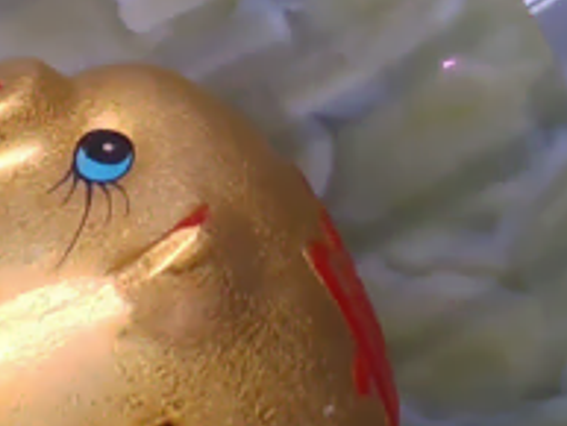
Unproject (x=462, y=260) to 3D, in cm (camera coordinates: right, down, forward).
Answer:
(5.3, 1.4, 40.1)

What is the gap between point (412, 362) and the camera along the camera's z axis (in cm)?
41.3

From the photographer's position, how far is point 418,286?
40.2 cm

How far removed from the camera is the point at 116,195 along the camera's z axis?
27.7cm

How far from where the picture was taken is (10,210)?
0.27 meters

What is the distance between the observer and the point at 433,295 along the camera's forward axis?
1.325ft

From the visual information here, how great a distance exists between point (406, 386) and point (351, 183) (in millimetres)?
73

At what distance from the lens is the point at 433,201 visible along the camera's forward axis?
1.279 ft

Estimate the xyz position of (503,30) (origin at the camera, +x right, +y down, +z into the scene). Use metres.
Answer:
(0.060, -0.050, 0.371)

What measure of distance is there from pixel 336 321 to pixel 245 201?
3.4cm

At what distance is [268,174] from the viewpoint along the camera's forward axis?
11.76 inches

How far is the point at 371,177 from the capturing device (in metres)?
0.38

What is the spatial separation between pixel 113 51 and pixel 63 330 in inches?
4.40

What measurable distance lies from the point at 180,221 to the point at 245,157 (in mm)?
31

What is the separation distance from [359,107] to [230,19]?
46mm

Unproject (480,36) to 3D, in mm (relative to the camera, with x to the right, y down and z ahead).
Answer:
(54, -49, 371)

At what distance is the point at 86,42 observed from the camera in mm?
351
